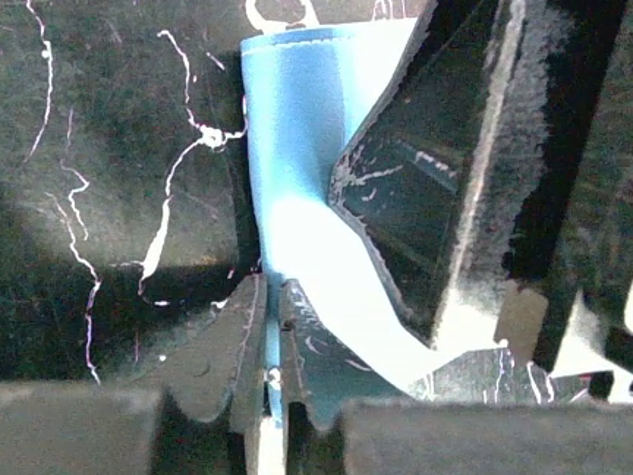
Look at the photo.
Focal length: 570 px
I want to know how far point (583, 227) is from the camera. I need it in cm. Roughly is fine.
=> 6
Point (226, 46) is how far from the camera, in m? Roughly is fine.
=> 0.14
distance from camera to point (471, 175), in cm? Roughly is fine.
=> 8
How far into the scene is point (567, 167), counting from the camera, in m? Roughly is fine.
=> 0.08
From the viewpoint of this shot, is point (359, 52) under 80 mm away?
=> No.
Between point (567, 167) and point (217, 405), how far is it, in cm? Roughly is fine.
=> 6
